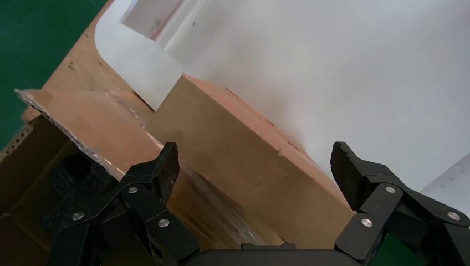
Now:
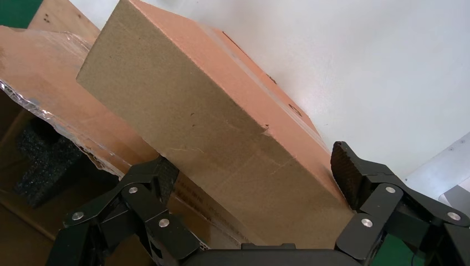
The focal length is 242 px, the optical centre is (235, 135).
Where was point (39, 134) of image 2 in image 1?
[69, 172]
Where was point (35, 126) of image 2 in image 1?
[67, 165]
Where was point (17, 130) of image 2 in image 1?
[51, 168]
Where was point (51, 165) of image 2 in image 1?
[77, 199]
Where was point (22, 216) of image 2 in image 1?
[44, 247]
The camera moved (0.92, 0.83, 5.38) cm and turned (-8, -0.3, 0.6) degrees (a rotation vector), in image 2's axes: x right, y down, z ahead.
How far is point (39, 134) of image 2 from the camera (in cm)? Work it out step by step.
Same point in image 1: (69, 172)
Lens distortion: small
With the camera's turn undone = (69, 172) rotated by (8, 0.3, -0.6) degrees = (73, 140)
Parallax in x = 73 - 39 = 34 px
Pixels from centre = 73 - 235 = -162 px
Depth = (focal length * move right - pixels from centre * move ahead) / parallax = (242 * 0.92 - (-162) * 5.38) / 34 = (222.64 - (-871.56)) / 34 = 1094.2 / 34 = 32.2 cm
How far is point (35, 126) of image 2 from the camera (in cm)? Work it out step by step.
Same point in image 1: (67, 165)
Lens distortion: small
With the camera's turn undone = (67, 165) rotated by (8, 0.3, -0.6) degrees = (70, 133)
Parallax in x = 70 - 35 = 35 px
Pixels from centre = 70 - 235 = -165 px
Depth = (focal length * move right - pixels from centre * move ahead) / parallax = (242 * 0.92 - (-165) * 5.38) / 35 = (222.64 - (-887.7)) / 35 = 1110.34 / 35 = 31.7 cm
